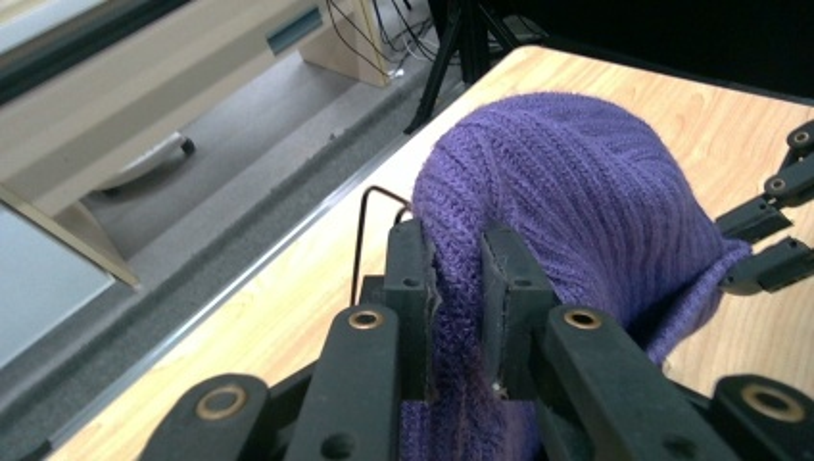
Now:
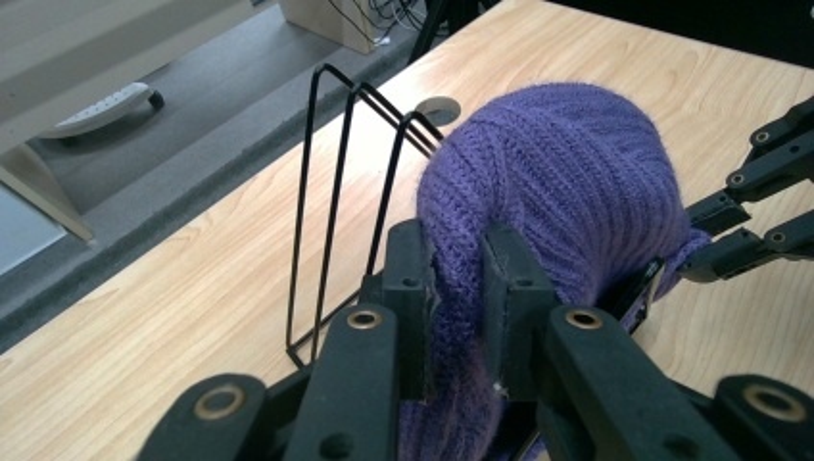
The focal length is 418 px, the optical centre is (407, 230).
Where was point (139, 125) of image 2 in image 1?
[173, 171]
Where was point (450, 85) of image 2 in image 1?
hidden
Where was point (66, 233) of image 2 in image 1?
[114, 280]
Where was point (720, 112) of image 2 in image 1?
[729, 156]
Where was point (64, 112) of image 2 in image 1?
[110, 170]
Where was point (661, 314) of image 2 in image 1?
[683, 362]
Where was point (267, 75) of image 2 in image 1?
[289, 115]
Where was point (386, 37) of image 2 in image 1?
[400, 69]
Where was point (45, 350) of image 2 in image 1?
[129, 415]
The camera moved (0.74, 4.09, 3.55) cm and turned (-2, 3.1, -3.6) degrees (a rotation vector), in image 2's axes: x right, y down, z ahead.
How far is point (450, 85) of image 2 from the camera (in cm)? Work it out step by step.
In image 1: hidden, so can't triangulate
Depth ≈ 45.7 cm
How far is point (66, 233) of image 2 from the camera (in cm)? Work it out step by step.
In image 1: (114, 280)
Lens distortion: small
With the camera's turn undone = (114, 280) rotated by (2, -3.1, 3.6) degrees = (78, 247)
Disparity in y = 247 - 233 = 14 px
Pixels from centre = 247 - 230 = 17 px
Depth = (focal length · move down - pixels from centre · move ahead) / disparity = (418 · 4.09 - 17 · 3.55) / 14 = (1709.62 - 60.35) / 14 = 1649.27 / 14 = 117.8 cm
